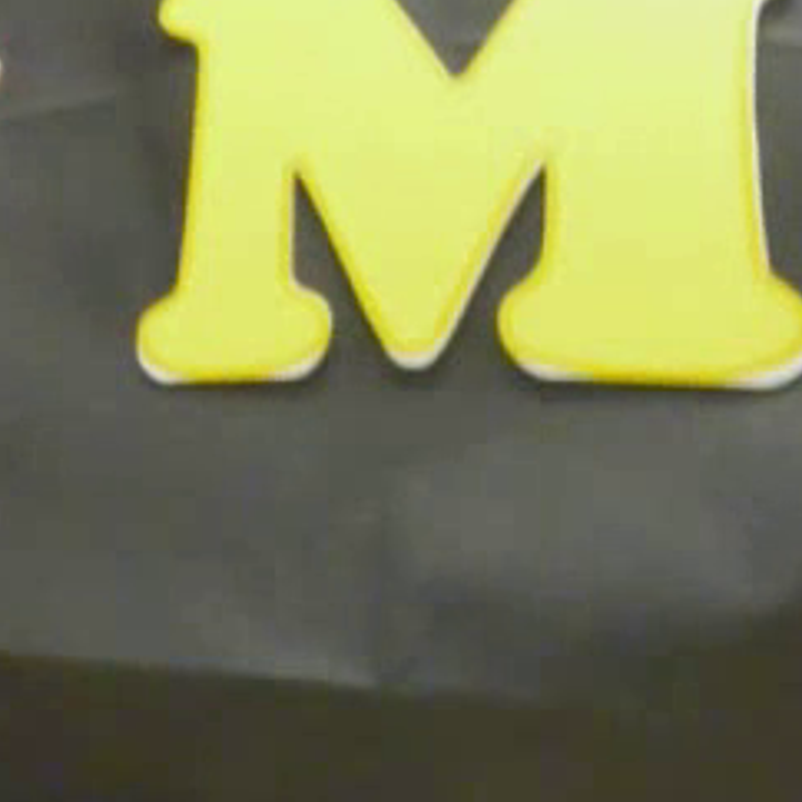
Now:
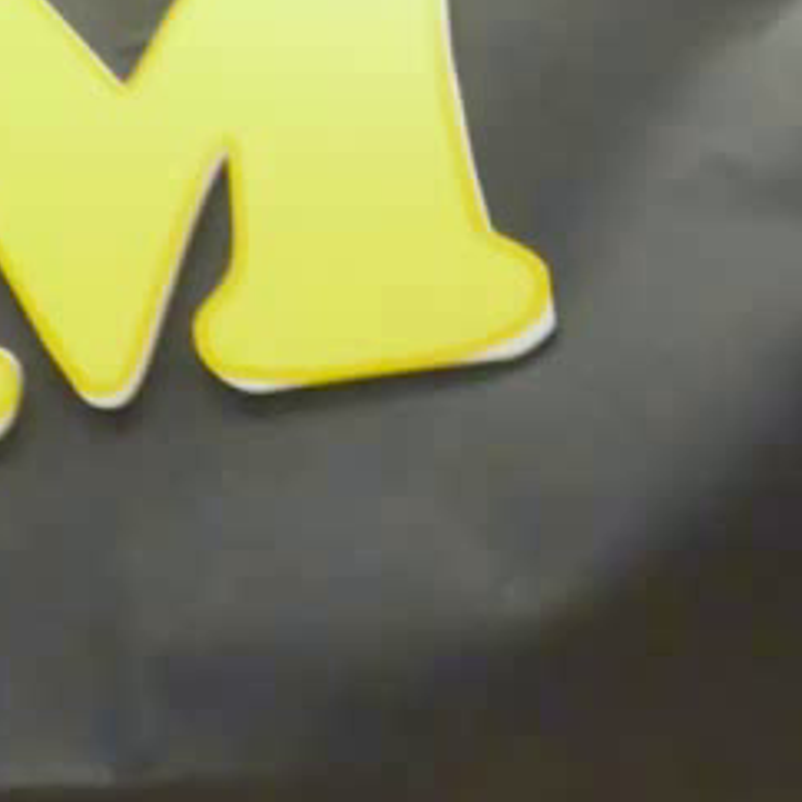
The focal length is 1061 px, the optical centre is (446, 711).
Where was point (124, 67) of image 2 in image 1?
[456, 63]
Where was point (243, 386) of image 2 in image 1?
[534, 370]
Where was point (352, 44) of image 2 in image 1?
[667, 82]
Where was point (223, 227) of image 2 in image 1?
[535, 227]
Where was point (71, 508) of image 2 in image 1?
[359, 447]
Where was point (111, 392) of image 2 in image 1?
[415, 354]
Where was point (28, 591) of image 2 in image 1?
[314, 515]
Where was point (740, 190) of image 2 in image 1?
out of view
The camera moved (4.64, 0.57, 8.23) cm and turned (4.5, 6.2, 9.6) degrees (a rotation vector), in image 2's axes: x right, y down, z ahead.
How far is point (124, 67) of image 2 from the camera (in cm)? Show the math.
Same point in image 1: (456, 63)
Lens distortion: too large to triangulate
Depth ≈ 40.5 cm
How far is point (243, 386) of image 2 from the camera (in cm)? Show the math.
Same point in image 1: (534, 370)
Lens distortion: too large to triangulate
Depth ≈ 41.9 cm
